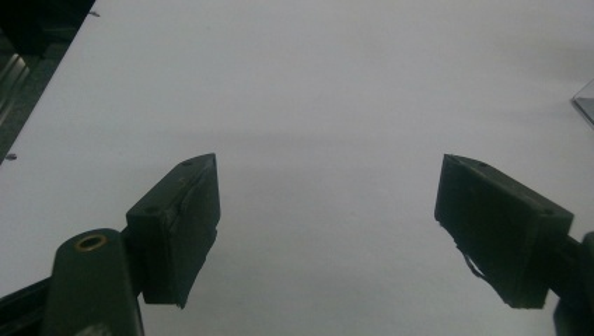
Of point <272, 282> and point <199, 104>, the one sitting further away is point <199, 104>.
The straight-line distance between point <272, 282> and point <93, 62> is 17.1 centimetres.
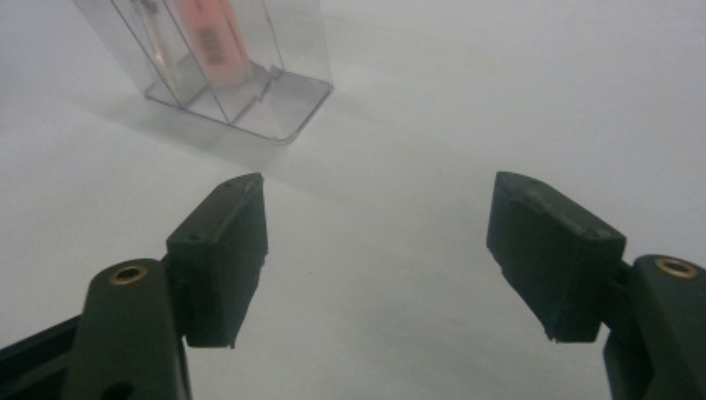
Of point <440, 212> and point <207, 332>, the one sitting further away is point <440, 212>.
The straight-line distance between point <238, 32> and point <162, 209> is 10.2 centimetres.
